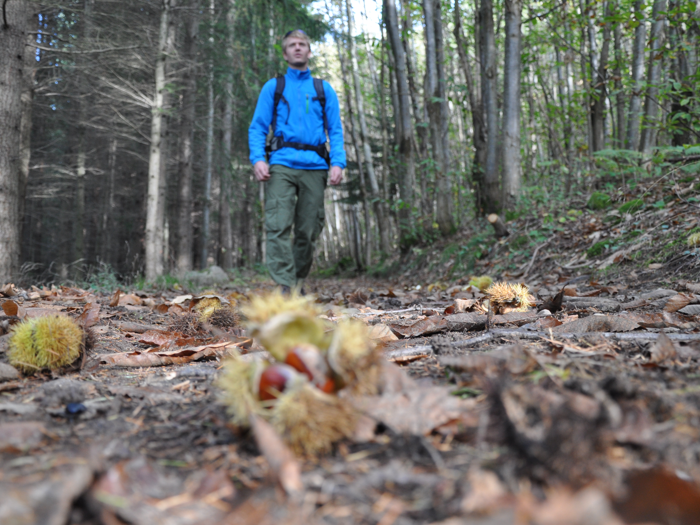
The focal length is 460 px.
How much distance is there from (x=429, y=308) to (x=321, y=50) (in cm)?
2946

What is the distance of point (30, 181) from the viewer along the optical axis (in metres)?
12.6

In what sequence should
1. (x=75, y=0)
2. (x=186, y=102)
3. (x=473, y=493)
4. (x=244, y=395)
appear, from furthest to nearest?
(x=186, y=102) → (x=75, y=0) → (x=244, y=395) → (x=473, y=493)

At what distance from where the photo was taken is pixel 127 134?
1354 centimetres

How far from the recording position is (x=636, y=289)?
12.7ft

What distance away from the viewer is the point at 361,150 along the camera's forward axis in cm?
1745

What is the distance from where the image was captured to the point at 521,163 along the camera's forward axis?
10949 mm

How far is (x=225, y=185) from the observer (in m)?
15.5

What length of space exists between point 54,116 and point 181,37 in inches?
163

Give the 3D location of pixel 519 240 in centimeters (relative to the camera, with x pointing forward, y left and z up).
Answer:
(699, -254, 34)

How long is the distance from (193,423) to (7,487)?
0.49 m

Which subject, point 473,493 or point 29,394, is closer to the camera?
point 473,493

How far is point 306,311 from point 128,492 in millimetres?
552

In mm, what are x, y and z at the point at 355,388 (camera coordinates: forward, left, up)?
(1158, -14, -317)

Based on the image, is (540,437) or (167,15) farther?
(167,15)

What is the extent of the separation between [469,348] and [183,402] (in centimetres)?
127

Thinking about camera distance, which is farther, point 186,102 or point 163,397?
point 186,102

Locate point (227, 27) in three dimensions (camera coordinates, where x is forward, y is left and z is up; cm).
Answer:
(1346, 361, 697)

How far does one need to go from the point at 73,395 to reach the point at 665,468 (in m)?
1.70

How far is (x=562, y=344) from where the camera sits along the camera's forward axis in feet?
6.19

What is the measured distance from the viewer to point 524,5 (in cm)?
1113

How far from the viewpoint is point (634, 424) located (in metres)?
0.99

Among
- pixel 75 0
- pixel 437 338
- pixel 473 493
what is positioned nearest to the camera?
pixel 473 493
